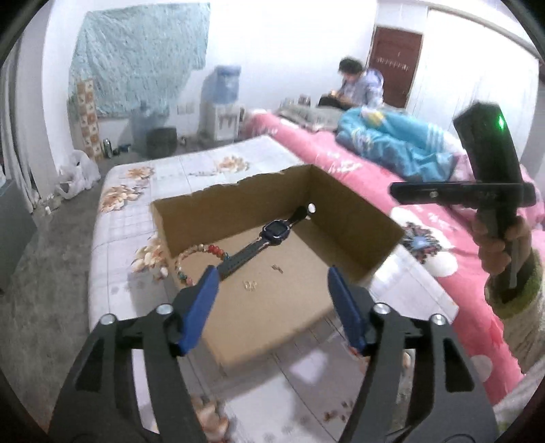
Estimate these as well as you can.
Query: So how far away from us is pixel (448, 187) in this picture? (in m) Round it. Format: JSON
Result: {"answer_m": 0.13}
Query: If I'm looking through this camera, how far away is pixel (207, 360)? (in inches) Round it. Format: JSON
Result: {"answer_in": 8}
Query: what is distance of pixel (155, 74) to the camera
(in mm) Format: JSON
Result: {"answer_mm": 1301}
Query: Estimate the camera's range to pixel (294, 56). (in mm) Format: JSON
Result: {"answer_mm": 1762}
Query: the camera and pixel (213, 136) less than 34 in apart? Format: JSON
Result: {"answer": false}
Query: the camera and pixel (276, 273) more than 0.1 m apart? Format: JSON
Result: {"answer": true}
